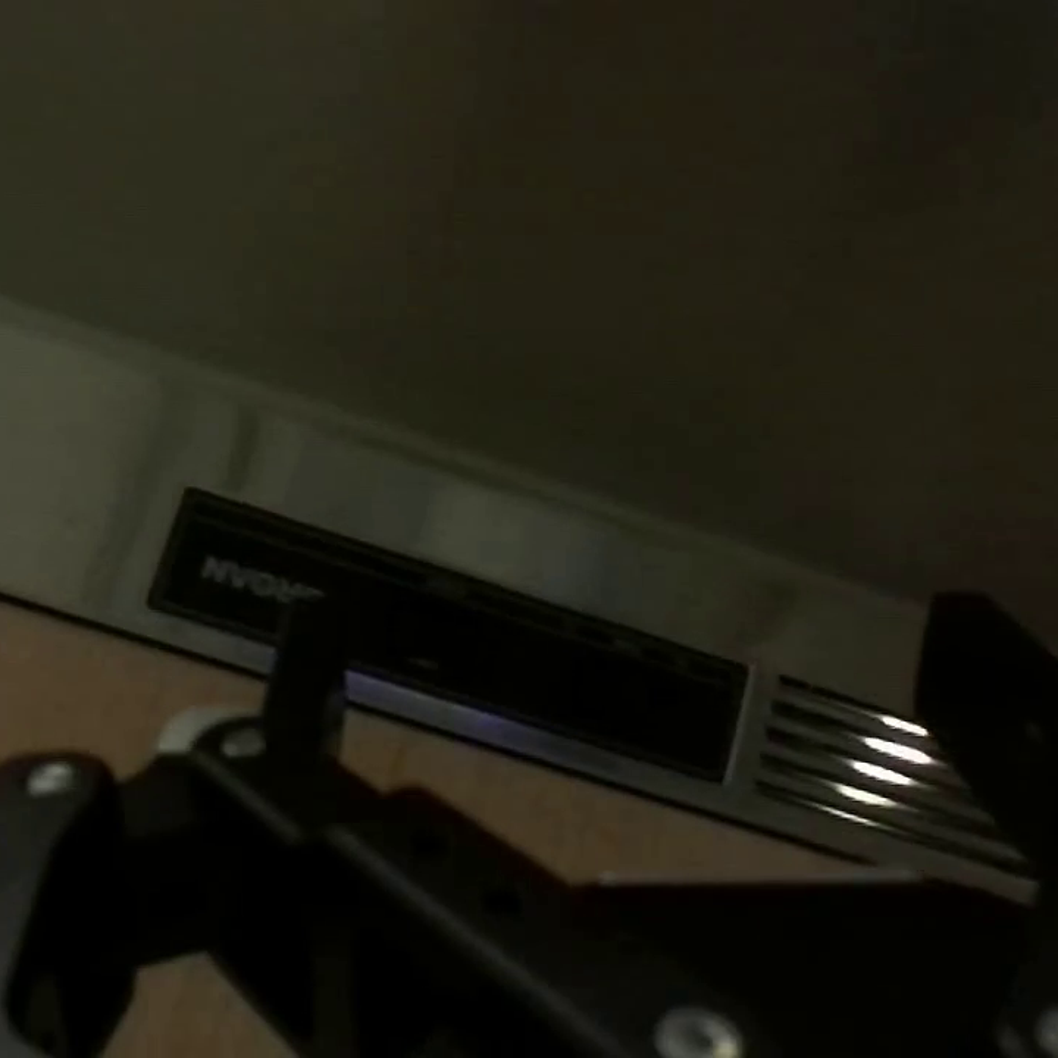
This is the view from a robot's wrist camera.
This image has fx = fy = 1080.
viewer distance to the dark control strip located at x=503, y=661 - 26.9 cm
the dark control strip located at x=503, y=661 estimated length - 15.0 cm
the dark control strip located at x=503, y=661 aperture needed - 3.1 cm
